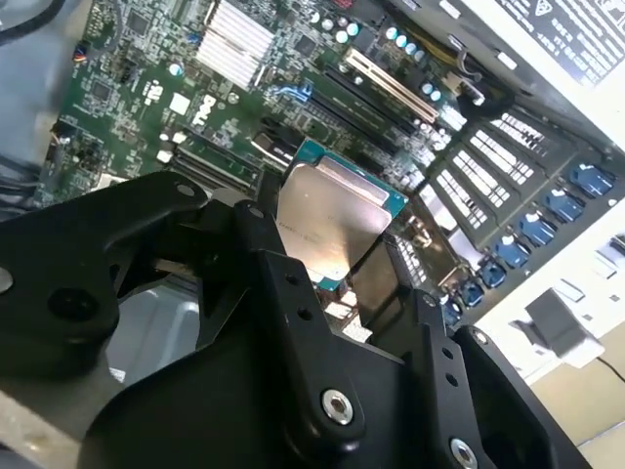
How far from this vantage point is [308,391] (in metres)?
0.062

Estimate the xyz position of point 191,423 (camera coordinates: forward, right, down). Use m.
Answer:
(0.058, -0.018, 0.029)

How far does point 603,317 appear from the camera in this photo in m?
0.509

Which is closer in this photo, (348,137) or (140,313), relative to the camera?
(348,137)

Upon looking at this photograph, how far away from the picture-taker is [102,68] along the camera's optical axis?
283mm

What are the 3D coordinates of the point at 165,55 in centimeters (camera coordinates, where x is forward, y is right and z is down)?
(28.1, -10.7, -13.1)

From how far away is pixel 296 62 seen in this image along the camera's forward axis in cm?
28.8

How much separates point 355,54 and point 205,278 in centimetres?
22.8

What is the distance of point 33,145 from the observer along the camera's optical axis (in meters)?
0.323

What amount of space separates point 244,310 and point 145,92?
0.266 m

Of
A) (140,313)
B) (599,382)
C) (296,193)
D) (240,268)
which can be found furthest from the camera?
(599,382)

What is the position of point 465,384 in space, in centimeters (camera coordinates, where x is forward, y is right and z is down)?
(8.5, 3.4, 3.3)

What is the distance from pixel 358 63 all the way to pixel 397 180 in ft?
0.367

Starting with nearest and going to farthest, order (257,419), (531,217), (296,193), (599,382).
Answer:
(257,419) < (296,193) < (531,217) < (599,382)

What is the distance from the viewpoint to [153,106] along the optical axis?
300 millimetres

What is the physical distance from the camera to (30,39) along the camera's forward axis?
281 mm

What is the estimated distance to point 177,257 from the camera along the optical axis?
102 mm

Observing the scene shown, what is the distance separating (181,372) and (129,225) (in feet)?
0.117

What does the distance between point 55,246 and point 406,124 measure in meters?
0.292

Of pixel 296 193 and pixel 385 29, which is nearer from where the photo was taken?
pixel 296 193

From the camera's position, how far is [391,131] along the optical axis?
1.055ft

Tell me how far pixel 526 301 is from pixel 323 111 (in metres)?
0.200
